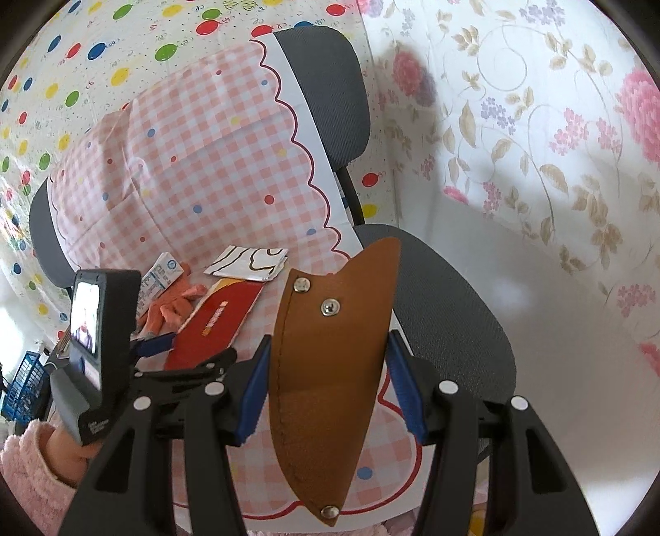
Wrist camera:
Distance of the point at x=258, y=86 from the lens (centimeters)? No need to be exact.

The point at x=258, y=86 sits about 28 cm away.

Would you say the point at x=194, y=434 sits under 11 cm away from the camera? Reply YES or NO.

YES

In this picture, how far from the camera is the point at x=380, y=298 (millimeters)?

115 mm or so.

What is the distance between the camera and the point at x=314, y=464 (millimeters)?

It's 86 mm away.

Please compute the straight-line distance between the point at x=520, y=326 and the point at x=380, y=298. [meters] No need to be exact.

About 0.46 m apart.

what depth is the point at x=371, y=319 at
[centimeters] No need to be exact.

Approximately 11 cm.

